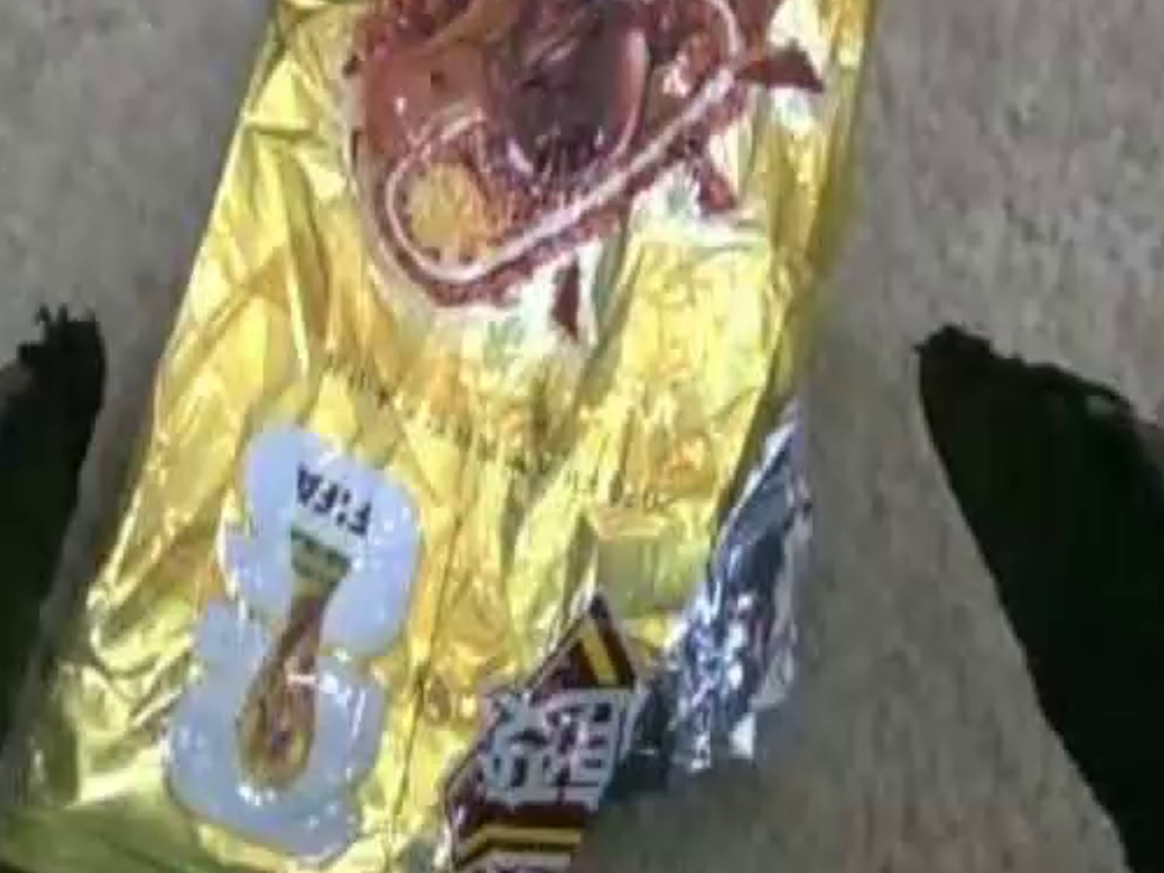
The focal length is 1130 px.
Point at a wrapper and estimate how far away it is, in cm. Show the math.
Position in the image: (443, 583)
Opposite edges: (219, 186), (795, 373)
Span in pixels = √((795 − 219)² + (373 − 186)²) = 606 px
Actual span ≈ 6.5 cm
Depth = focal length × actual span ÷ span in pixels = 1130 × 6.5 ÷ 606 = 12.1 cm
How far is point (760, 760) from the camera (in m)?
0.124
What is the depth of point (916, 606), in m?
0.128
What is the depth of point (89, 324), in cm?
12.6
